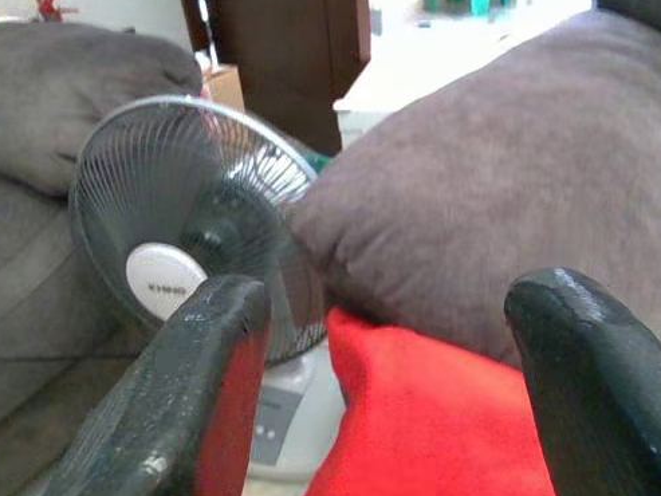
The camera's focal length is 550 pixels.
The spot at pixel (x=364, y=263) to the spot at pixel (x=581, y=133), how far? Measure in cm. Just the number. 21.0
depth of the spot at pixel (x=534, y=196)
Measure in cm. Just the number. 36.3
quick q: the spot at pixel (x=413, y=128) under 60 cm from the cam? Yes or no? yes
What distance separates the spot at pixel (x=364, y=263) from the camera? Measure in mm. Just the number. 374
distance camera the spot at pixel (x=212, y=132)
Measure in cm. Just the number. 54.6
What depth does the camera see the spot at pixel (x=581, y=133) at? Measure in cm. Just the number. 42.4
